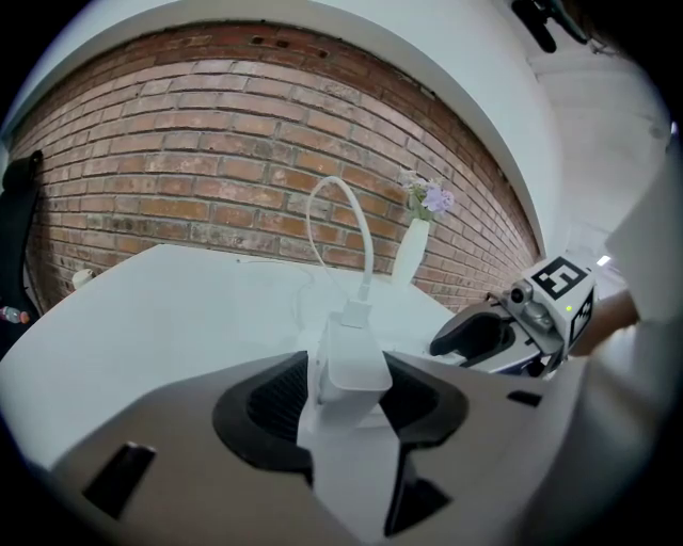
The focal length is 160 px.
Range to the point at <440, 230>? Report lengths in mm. I'd estimate 587 mm.
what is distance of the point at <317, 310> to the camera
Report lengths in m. About 0.260 m from the camera.
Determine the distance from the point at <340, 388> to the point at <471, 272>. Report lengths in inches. I get 40.3 in.
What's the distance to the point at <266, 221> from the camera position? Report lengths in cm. Around 38.9 cm.
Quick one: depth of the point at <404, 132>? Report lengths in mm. Close to 398 mm.
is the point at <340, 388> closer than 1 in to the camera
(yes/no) no
